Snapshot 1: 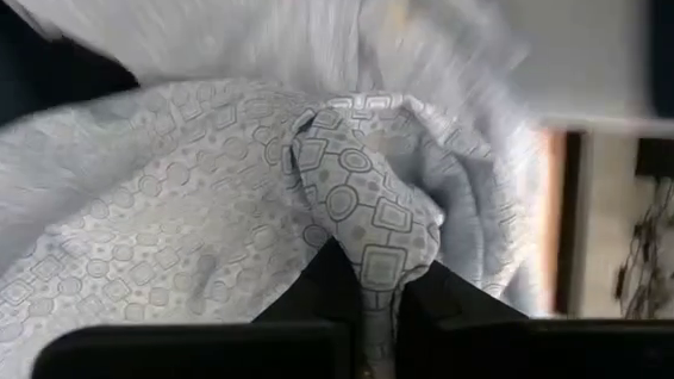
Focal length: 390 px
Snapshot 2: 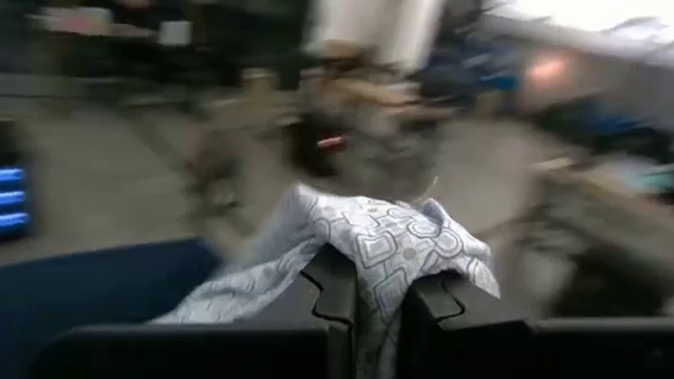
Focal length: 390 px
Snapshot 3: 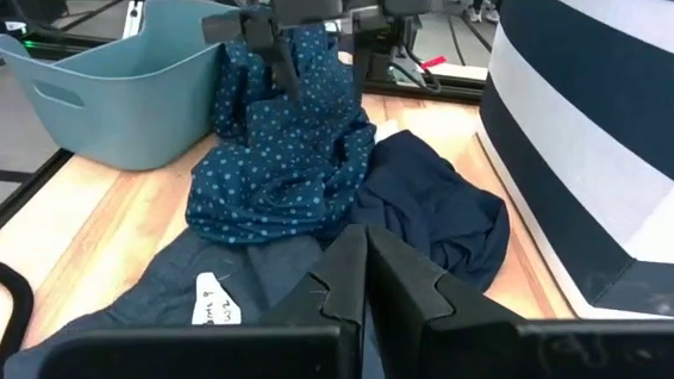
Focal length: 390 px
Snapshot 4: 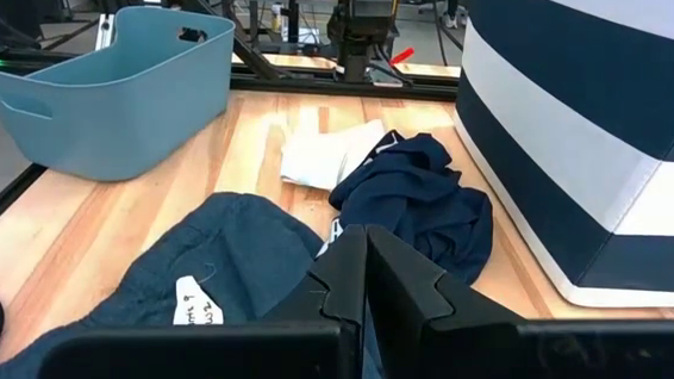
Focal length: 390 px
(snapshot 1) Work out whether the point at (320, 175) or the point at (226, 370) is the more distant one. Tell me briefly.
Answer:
The point at (320, 175), it's more distant.
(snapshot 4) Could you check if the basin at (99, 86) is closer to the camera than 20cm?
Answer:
no
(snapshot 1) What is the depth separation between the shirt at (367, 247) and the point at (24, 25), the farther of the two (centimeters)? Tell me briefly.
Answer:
Close to 7.7cm.
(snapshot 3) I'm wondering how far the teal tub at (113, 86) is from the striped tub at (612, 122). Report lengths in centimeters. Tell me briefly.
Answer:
Estimated: 39.6cm.
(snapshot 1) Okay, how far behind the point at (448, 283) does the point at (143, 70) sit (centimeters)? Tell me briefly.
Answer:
10.0cm behind.
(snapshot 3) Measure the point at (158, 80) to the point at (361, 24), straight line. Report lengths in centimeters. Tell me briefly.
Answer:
Just about 19.4cm.
